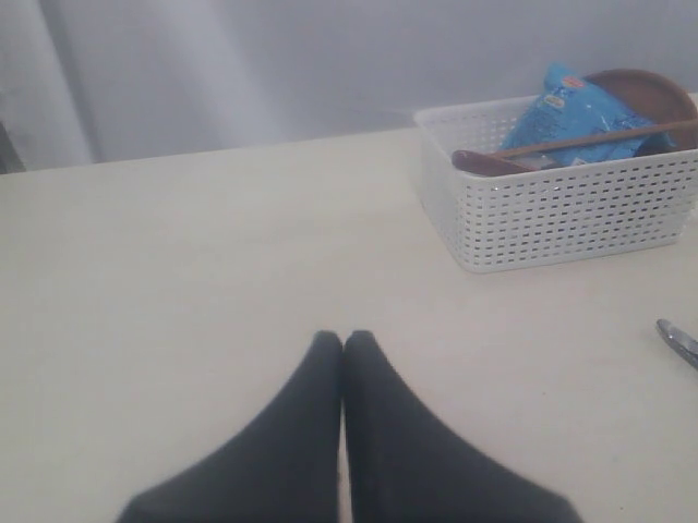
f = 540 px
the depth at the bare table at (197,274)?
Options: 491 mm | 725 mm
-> 491 mm
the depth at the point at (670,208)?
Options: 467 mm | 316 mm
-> 467 mm
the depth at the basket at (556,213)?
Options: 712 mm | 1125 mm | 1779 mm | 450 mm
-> 450 mm
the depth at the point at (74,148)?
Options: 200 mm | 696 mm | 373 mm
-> 696 mm
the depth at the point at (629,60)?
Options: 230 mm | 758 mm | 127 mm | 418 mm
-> 758 mm
